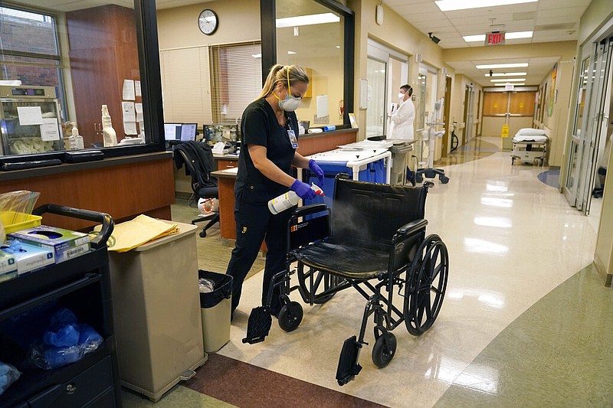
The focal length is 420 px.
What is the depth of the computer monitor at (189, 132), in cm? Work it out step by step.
Edge pixels: (188, 123), (188, 141)
Real size ≈ 25.1 cm
Apparent size = 141 − 123 = 18 px
Depth = focal length × real size ÷ apparent size = 420 × 25.1 ÷ 18 = 585.7 cm
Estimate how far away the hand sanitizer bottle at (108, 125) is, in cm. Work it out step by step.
Edge pixels: (106, 104), (110, 146)
Real size ≈ 24.5 cm
Apparent size = √((110 − 106)² + (146 − 104)²) = 42 px
Depth = focal length × real size ÷ apparent size = 420 × 24.5 ÷ 42 = 245.0 cm
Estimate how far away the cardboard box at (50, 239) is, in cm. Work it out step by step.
Edge pixels: (8, 234), (88, 250)
Real size ≈ 28.0 cm
Apparent size = √((88 − 8)² + (250 − 234)²) = 82 px
Depth = focal length × real size ÷ apparent size = 420 × 28.0 ÷ 82 = 143.4 cm
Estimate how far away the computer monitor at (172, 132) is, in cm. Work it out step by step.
Edge pixels: (164, 131), (181, 131)
Real size ≈ 23.6 cm
Apparent size = 181 − 164 = 17 px
Depth = focal length × real size ÷ apparent size = 420 × 23.6 ÷ 17 = 583.1 cm
